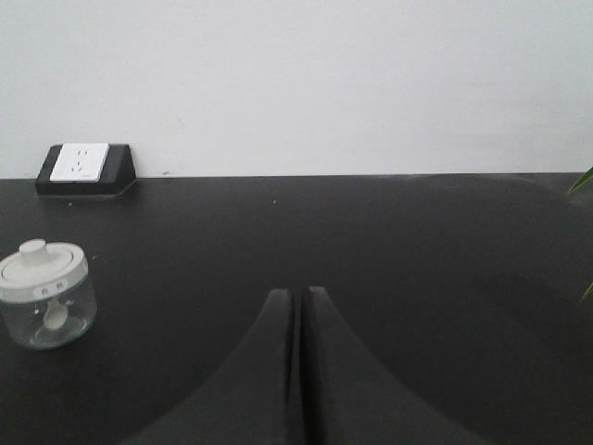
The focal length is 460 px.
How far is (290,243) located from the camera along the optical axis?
630 millimetres

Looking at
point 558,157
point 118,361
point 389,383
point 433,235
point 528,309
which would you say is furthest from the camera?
point 558,157

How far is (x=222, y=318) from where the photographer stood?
0.483m

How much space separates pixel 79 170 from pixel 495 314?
70.7cm

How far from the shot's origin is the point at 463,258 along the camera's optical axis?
585mm

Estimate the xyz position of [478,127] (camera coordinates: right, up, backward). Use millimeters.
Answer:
(328, 145, -834)

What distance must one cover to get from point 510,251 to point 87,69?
742mm

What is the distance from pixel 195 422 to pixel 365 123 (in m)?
0.806

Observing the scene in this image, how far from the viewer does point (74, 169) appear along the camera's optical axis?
0.822 meters

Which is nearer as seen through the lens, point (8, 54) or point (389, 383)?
point (389, 383)

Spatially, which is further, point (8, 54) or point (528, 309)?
point (8, 54)

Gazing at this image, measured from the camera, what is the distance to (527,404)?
1.213 ft

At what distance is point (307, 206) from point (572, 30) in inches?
20.50

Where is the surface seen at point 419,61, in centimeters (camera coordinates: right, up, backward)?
(20.9, 24.9, -78.6)

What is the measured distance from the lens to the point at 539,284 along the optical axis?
0.527m

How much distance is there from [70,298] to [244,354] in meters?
0.404

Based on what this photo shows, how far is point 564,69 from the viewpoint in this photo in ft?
2.573

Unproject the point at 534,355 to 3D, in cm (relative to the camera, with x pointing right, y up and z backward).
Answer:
(21.6, -13.5, -42.1)

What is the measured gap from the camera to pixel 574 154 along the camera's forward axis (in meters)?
0.853

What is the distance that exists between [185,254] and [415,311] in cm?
30.4

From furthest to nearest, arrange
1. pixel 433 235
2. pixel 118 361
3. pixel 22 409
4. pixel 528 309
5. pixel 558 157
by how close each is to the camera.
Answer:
pixel 558 157
pixel 433 235
pixel 528 309
pixel 118 361
pixel 22 409

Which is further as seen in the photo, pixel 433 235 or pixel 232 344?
pixel 433 235

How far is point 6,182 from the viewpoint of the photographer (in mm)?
890
